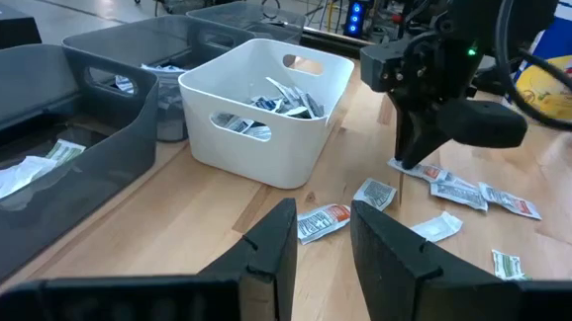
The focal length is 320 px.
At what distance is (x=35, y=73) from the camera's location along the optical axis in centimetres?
31.3

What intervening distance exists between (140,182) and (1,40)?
245.7cm

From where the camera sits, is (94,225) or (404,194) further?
(404,194)

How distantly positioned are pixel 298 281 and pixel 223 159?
132mm

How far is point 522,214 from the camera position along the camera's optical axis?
12.21 inches

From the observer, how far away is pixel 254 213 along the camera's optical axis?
0.270 m

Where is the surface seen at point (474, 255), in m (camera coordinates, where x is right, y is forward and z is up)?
(0.159, 0.263, -0.080)

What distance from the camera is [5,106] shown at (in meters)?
0.301

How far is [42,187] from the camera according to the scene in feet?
0.664

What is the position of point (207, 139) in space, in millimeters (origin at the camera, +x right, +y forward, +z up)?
(-71, 292, 19)

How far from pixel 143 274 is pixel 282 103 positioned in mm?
209

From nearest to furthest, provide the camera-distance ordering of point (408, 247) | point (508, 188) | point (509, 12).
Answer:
point (408, 247), point (509, 12), point (508, 188)

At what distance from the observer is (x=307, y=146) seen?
0.892 ft

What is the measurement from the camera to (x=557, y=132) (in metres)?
0.483

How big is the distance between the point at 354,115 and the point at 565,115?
352 mm

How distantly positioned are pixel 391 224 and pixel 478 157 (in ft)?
1.229

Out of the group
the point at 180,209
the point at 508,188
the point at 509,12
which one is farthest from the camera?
the point at 508,188

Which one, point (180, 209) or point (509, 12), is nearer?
point (509, 12)

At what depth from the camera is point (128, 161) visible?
0.868ft

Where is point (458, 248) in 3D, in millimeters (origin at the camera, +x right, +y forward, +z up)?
(147, 267, -75)

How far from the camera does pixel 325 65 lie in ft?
1.302

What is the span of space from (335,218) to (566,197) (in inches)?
11.19
